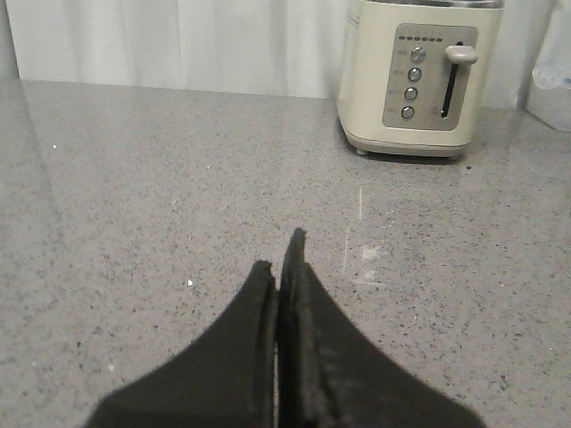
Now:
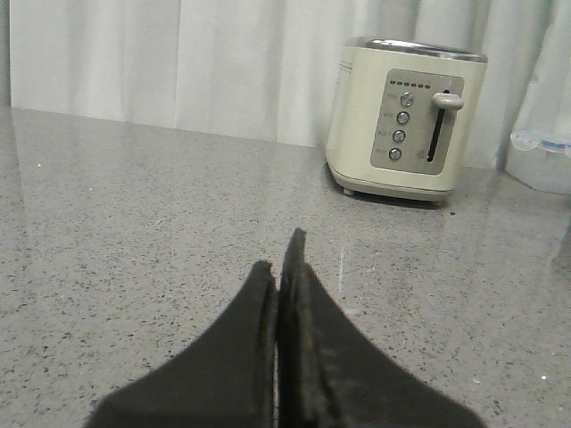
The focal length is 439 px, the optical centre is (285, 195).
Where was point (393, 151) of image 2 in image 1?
[406, 109]
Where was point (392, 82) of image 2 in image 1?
[401, 38]
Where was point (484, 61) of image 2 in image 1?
[500, 5]
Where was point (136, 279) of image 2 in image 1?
[157, 267]
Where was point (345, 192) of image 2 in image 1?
[358, 152]
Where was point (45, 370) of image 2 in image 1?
[80, 366]
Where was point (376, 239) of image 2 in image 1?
[389, 205]
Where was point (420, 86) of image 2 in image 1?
[431, 39]
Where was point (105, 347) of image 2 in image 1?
[133, 340]
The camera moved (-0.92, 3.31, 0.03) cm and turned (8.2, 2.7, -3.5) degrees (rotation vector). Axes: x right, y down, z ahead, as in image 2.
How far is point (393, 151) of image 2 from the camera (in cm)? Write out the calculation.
Same point in image 1: (406, 109)
Lens distortion: small
Corrected for the turn = (406, 109) rotated by (-8.2, -2.7, 3.5) degrees = (385, 180)
Parallax in y = 180 − 151 = 29 px
Pixels from centre = 180 − 195 = -15 px
Depth = (focal length × move down − pixels from centre × move ahead) ÷ parallax = (439 × 3.31 − (-15) × 0.03) ÷ 29 = (1453.09 − (-0.45)) ÷ 29 = 1453.54 ÷ 29 = 50.1 cm
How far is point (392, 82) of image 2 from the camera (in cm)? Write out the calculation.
Same point in image 1: (401, 38)
Lens distortion: small
Corrected for the turn = (401, 38) rotated by (-8.2, -2.7, 3.5) degrees = (382, 113)
Parallax in y = 113 − 82 = 31 px
Pixels from centre = 113 − 195 = -82 px
Depth = (focal length × move down − pixels from centre × move ahead) ÷ parallax = (439 × 3.31 − (-82) × 0.03) ÷ 31 = (1453.09 − (-2.46)) ÷ 31 = 1455.55 ÷ 31 = 47.0 cm
